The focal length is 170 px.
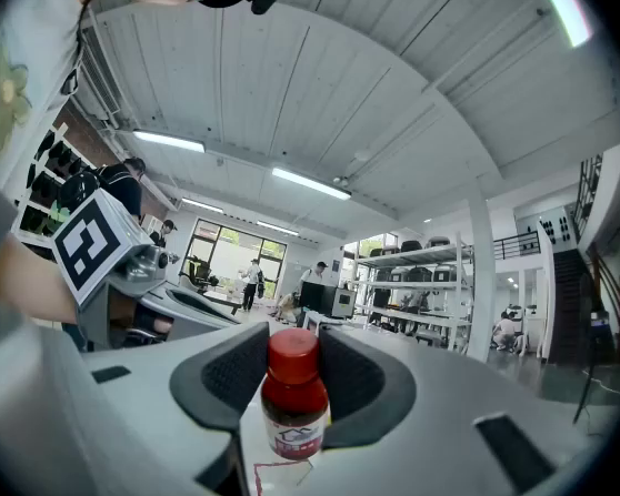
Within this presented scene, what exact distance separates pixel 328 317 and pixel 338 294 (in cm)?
40.4

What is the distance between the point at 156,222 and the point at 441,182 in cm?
696.1

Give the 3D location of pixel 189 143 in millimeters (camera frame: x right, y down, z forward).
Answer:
(-1524, -1337, 1593)

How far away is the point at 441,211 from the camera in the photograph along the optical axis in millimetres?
2450

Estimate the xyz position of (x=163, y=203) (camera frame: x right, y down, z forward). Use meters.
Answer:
(-4.804, -1.431, 4.236)

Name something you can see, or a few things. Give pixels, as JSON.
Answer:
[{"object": "small bottle", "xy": [295, 398]}]

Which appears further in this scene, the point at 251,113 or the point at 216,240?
the point at 216,240

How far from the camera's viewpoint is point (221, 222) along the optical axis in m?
5.338

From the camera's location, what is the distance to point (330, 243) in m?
5.987

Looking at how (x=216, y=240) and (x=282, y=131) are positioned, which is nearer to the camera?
(x=282, y=131)

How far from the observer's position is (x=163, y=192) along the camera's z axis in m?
4.092

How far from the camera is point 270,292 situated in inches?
227.94

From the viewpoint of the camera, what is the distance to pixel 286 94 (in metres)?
1.343

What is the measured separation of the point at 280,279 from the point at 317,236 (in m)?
1.977

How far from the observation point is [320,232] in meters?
4.887

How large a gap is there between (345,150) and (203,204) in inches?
156.23

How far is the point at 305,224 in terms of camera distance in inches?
183.34
